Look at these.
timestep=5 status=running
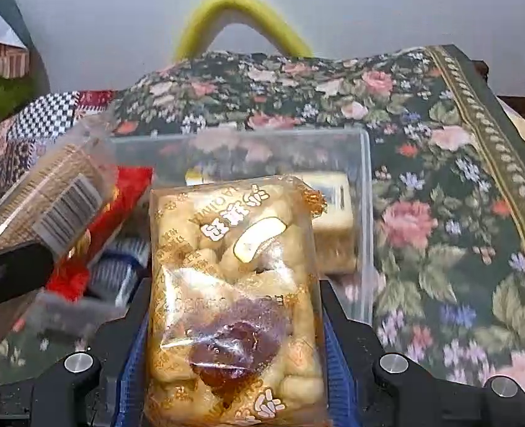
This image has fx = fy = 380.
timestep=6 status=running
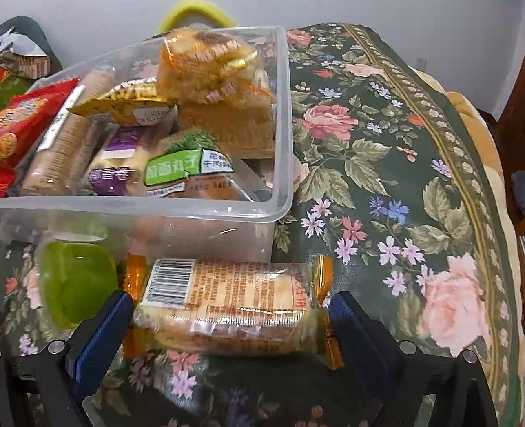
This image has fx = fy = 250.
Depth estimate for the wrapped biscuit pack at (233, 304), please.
About 95 mm from the camera.
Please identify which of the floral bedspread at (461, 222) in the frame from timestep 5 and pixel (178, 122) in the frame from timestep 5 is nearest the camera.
The floral bedspread at (461, 222) in the frame from timestep 5 is nearer the lens.
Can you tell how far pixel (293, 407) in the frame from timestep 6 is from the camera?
Its depth is about 87 mm.
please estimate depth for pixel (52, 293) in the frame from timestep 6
That's 81 mm.
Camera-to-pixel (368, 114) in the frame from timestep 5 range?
Depth: 455 mm.
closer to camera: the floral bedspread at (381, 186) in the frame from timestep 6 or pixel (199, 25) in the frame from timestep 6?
The floral bedspread at (381, 186) in the frame from timestep 6 is nearer.
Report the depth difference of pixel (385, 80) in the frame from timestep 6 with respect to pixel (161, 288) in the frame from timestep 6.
Something like 142 mm.
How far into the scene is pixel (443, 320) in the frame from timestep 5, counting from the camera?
I'd say 226 mm.
